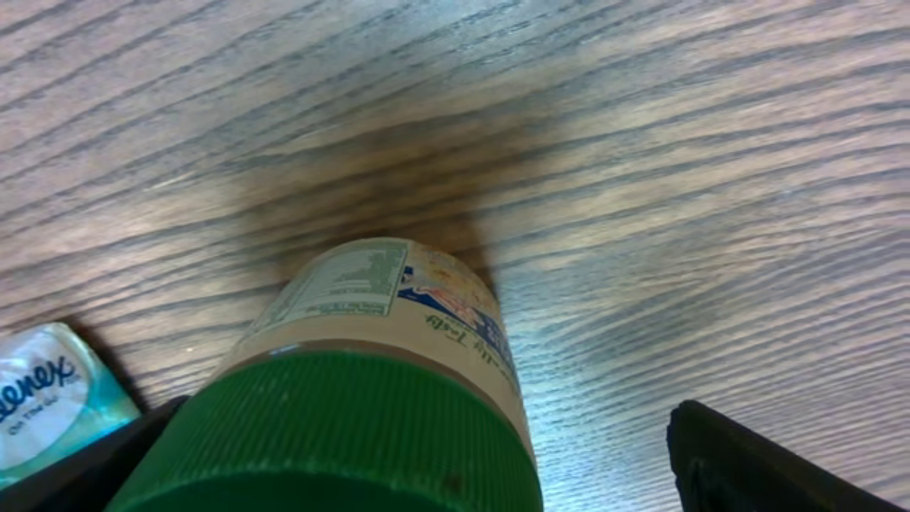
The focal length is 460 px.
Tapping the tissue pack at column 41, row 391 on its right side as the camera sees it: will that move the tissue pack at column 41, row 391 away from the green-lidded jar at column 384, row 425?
yes

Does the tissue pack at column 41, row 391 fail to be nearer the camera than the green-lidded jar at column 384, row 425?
yes

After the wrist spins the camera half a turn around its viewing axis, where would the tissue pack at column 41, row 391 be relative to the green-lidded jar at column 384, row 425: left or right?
right

